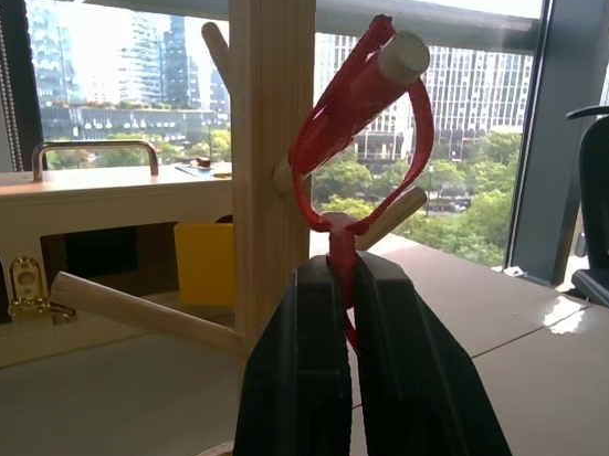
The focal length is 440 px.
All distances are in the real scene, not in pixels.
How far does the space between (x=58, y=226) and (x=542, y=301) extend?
519 mm

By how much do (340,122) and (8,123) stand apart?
0.735 meters

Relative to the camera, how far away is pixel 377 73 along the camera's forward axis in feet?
0.279

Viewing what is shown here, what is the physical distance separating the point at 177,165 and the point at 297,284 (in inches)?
15.76

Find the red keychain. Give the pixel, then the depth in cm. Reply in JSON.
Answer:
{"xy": [359, 98], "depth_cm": 8.9}

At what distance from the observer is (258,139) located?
140 mm

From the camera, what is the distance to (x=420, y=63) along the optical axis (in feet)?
0.275

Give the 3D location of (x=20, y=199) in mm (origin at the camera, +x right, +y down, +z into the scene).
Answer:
(-202, -21, 305)

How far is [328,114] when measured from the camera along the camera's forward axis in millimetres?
96

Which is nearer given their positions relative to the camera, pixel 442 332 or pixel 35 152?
pixel 442 332

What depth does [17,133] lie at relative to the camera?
0.666 meters

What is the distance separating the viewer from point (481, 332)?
0.438m

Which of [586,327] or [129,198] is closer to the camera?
[129,198]

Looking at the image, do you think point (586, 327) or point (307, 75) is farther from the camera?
point (586, 327)

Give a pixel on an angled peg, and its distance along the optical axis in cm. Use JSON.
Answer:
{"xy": [403, 56], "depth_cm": 8.2}

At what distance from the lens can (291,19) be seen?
5.41 inches

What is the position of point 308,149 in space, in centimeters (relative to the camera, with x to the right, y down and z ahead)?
(0.1, -1.9, 10.6)

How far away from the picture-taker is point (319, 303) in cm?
7.5

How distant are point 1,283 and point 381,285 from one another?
1.144ft
